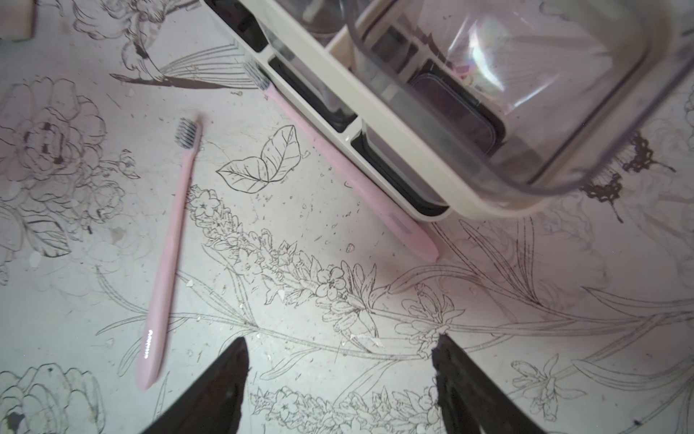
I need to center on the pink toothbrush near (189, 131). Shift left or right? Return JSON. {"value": "left"}
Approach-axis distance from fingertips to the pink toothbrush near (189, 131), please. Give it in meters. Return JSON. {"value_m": 0.117}
